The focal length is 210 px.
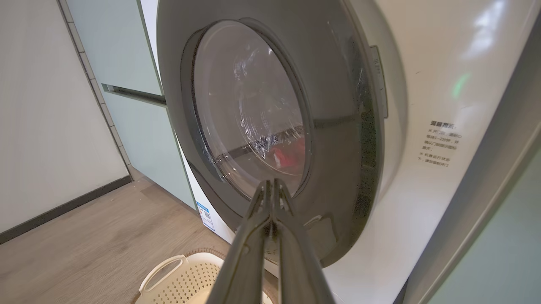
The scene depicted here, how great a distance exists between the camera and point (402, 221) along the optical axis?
0.874 ft

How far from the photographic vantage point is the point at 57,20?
68.7 cm

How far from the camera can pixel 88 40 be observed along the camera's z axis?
2.296 ft

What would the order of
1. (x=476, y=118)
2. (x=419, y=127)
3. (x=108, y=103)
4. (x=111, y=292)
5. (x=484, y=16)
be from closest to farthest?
(x=484, y=16) → (x=476, y=118) → (x=419, y=127) → (x=111, y=292) → (x=108, y=103)

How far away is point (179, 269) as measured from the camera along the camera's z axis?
0.500m

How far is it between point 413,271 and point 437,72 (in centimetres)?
28.3

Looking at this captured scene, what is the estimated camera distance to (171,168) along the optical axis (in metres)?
0.708

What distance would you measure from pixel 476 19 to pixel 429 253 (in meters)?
0.278

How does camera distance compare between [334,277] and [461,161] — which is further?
[334,277]

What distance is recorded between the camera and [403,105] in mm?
215

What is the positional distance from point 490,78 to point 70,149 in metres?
1.295

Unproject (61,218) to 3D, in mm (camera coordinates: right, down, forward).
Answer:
(-930, 290, 873)

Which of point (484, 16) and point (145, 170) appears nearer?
point (484, 16)

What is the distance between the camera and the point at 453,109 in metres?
0.188

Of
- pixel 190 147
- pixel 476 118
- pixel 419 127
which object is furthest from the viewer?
pixel 190 147

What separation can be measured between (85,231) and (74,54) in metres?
0.709

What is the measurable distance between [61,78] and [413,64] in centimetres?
113.9

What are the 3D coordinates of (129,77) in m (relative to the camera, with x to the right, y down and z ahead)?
(-0.420, -0.224, 0.603)

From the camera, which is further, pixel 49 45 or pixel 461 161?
pixel 49 45

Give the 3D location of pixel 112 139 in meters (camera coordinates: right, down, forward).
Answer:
(-0.783, -0.068, 1.003)

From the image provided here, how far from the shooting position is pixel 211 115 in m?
0.429

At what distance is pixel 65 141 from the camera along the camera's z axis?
2.812ft

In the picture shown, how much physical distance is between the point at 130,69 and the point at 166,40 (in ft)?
0.955
